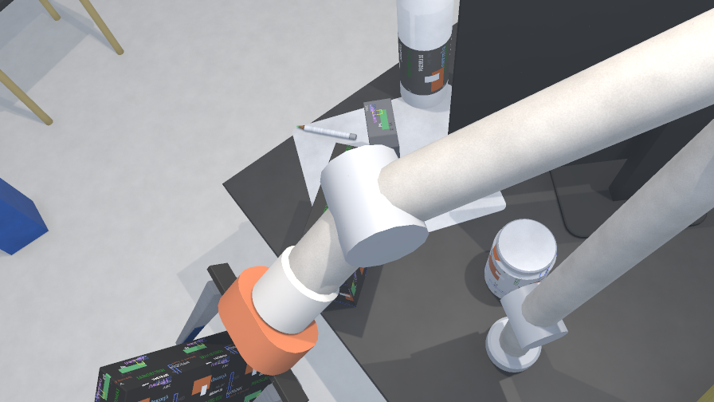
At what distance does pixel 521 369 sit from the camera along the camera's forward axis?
0.767 m

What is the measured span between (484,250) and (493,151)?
59.3cm

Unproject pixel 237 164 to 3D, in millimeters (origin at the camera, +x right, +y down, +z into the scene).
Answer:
(-407, -123, 1850)

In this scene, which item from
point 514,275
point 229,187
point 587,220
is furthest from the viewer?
point 229,187

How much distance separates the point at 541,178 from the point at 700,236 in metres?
0.253

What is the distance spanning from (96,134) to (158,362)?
69.06 inches

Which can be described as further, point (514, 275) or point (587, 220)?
point (587, 220)

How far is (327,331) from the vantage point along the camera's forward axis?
5.134ft

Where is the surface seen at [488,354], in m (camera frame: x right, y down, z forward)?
(0.191, 0.223, 0.791)

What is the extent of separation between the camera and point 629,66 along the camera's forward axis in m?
0.274

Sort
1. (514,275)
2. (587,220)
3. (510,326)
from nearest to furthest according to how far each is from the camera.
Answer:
(510,326)
(514,275)
(587,220)

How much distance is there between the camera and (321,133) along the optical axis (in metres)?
1.000

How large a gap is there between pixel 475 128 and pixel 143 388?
305 millimetres

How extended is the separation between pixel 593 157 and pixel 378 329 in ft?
1.343

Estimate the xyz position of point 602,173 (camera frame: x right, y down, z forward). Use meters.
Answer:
(0.406, -0.046, 0.904)

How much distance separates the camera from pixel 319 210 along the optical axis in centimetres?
70.3

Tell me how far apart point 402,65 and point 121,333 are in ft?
3.987

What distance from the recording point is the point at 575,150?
29.4 centimetres

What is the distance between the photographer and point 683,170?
1.218 ft

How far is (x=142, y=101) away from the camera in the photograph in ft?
6.611

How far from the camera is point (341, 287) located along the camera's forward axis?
2.541ft

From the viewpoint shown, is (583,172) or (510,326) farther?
(583,172)
